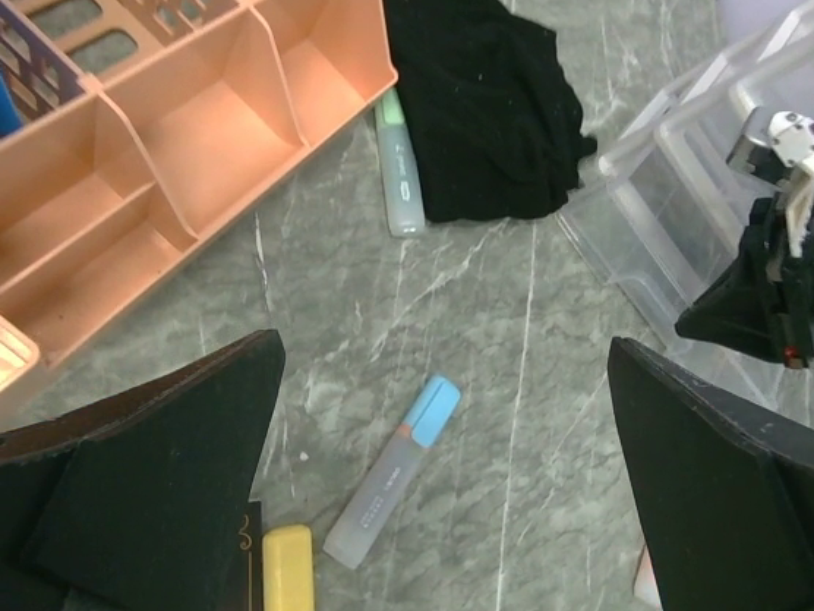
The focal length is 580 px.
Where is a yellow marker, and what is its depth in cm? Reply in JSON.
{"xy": [287, 545], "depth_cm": 28.1}
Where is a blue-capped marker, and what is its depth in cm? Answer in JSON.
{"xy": [378, 494], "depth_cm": 31.5}
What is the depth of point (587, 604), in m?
0.390
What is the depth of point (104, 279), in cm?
27.0
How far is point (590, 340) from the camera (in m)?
0.451
